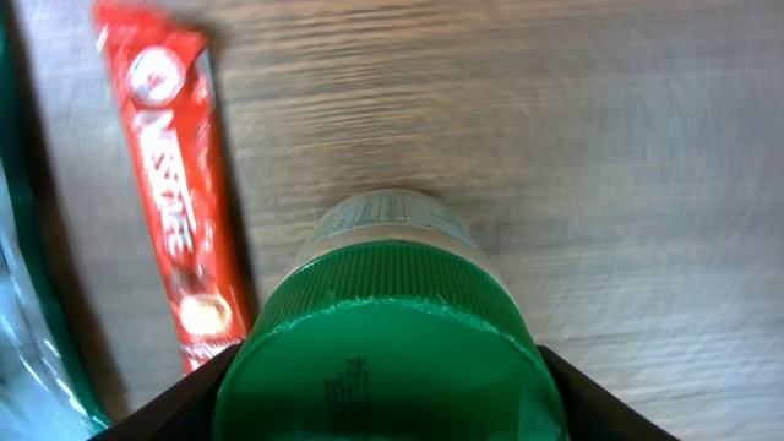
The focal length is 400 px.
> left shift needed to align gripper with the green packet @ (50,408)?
yes
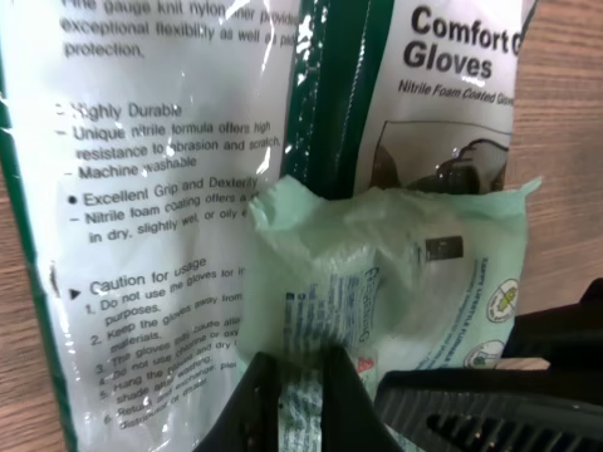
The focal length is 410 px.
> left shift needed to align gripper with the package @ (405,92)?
no
